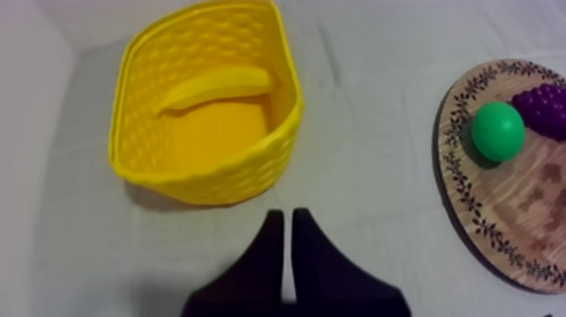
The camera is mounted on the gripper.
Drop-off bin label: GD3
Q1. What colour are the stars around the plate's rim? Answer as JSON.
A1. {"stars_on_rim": false, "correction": "The rim has a dark leafy pattern, not stars."}

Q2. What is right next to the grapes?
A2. A round green object is next to the grapes.

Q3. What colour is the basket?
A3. The basket is yellow.

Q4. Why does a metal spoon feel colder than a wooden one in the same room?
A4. Metal conducts heat away from your hand faster than wood does.

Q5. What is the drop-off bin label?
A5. GD3

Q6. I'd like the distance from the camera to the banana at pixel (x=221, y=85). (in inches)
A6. 16.5 inches.

